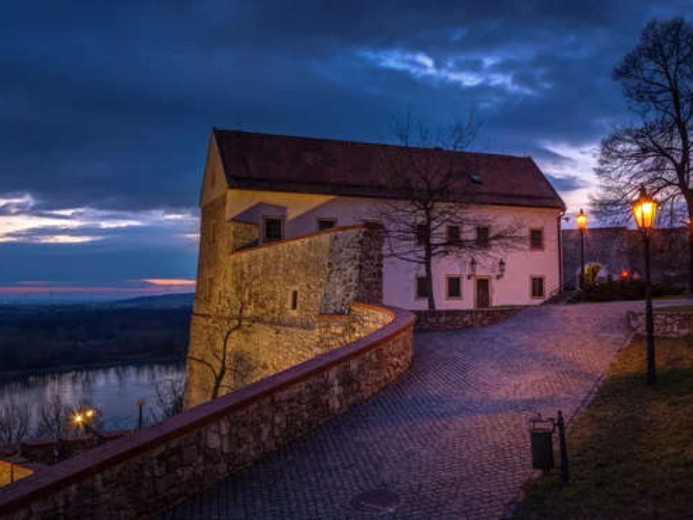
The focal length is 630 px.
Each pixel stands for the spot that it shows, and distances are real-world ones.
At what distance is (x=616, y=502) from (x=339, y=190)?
23.2 m

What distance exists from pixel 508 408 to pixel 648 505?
458 centimetres

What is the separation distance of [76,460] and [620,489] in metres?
5.57

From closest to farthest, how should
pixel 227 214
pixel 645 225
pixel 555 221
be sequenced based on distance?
pixel 645 225, pixel 227 214, pixel 555 221

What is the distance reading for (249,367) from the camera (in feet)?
80.9

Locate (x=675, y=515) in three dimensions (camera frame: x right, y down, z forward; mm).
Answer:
(2973, 2307, 5708)

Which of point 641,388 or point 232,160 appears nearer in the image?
point 641,388

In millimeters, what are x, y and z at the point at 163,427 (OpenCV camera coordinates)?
(-2084, 1915, 7099)

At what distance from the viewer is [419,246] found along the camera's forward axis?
29.0 m

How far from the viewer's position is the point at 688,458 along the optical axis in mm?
7086

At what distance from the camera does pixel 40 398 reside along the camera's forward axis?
204ft

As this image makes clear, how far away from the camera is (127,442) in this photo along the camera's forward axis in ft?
21.9

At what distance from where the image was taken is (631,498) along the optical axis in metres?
6.23

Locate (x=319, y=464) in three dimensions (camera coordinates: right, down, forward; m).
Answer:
(-0.35, 2.69, 8.24)

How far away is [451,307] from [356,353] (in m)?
19.9

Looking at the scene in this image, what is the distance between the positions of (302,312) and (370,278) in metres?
3.73

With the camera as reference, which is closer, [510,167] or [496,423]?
[496,423]

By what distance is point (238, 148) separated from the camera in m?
28.5

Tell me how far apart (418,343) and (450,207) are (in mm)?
10891

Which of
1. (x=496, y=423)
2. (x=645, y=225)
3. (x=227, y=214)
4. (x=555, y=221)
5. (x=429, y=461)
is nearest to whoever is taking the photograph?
(x=429, y=461)

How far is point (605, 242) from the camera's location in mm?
40758

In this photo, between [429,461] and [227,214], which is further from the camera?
[227,214]

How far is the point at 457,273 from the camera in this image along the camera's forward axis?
30.5 meters
